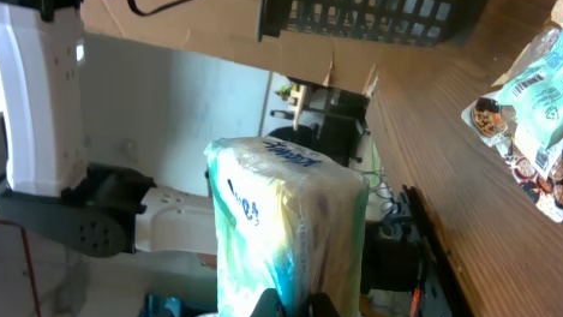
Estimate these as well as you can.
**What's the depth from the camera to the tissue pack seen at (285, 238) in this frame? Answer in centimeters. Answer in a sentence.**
The depth of the tissue pack seen at (285, 238) is 9.1 cm.

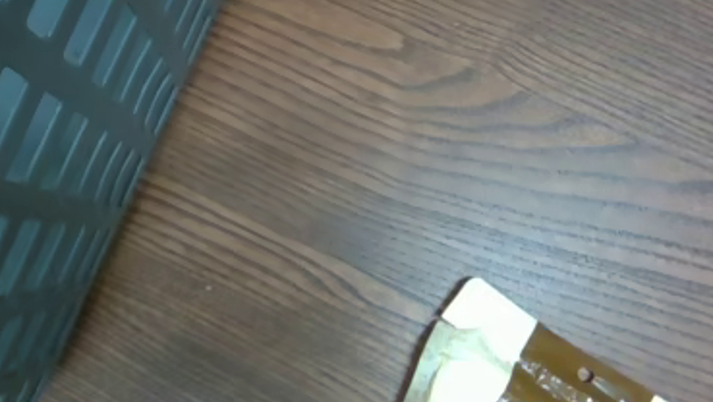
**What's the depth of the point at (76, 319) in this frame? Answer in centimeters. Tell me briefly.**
The depth of the point at (76, 319) is 31.2 cm.

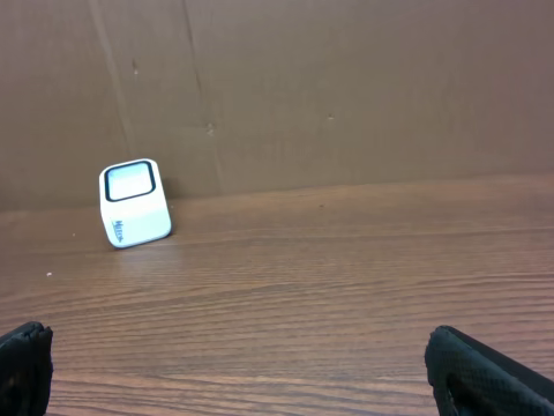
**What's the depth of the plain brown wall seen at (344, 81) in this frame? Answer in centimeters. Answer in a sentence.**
The depth of the plain brown wall seen at (344, 81) is 55.6 cm.

